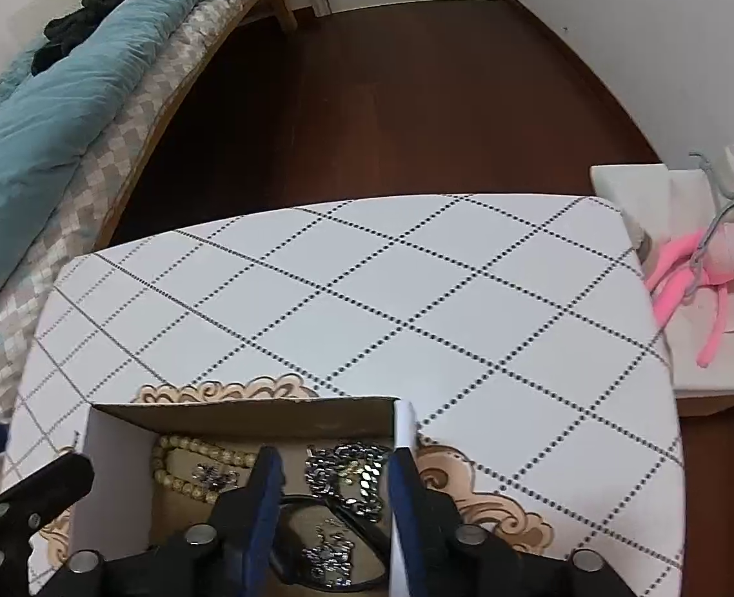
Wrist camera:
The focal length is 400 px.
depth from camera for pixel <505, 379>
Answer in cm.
21.8 cm.
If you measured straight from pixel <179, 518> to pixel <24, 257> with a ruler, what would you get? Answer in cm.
40.8 cm.
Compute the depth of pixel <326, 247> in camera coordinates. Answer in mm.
288 mm.
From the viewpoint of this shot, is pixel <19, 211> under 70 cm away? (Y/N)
Y.
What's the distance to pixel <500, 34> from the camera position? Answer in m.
1.318 m.
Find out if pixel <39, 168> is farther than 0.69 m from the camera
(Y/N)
N.
